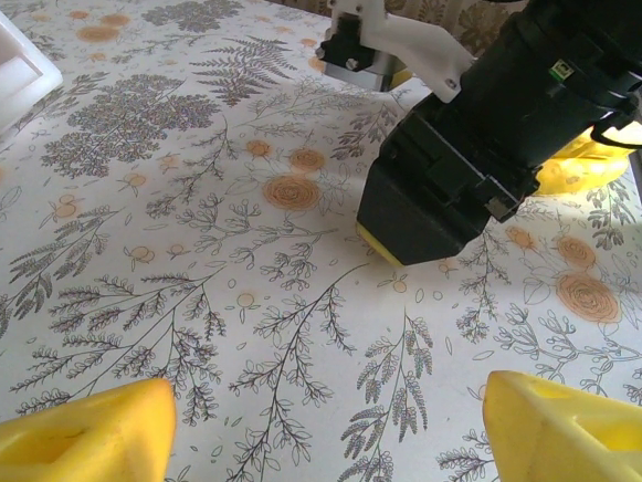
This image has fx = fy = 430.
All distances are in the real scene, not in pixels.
**What's the distance between the spot at column 364, row 234 and the spot at column 348, row 395?**
roughly 8.5 cm

**Along the viewing direction, how far away is the spot at column 266, row 300?**
roughly 23.6 cm

**The spot at column 175, row 0 to the spot at column 25, row 222, how far?**
roughly 40.1 cm

